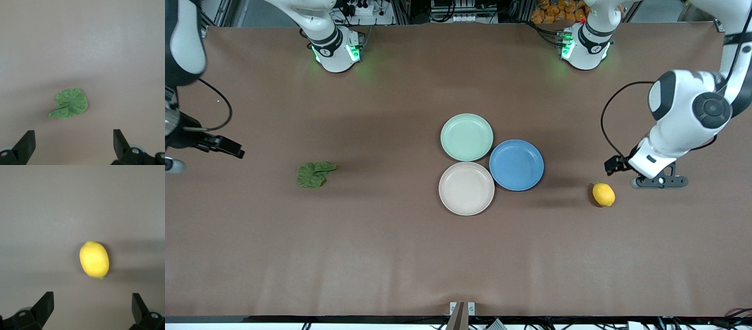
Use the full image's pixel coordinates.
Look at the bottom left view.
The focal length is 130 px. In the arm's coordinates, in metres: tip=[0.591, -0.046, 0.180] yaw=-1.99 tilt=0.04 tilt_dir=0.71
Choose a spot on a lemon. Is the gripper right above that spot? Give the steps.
Lemon: at (94, 259)
Where the gripper would land: (98, 273)
Error right in the picture ≈ -0.009 m
Error up in the picture ≈ 0.031 m
Picture right, in the arm's axes = (cos(yaw), sin(yaw)) = (cos(-1.99), sin(-1.99)) = (-0.407, -0.913)
Picture up, in the arm's axes = (-sin(yaw), cos(yaw)) = (0.913, -0.407)
Move = error right × picture right + error up × picture up = -0.009 × (-0.407, -0.913) + 0.031 × (0.913, -0.407) = (0.032, -0.004) m
Goal = tip + move = (0.591, -0.046) + (0.032, -0.004) = (0.623, -0.050) m
Distance to move = √(0.032² + (-0.004)²) = 0.032 m
Lined up (within 0.02 m)? 0.032 ≥ 0.02, so no
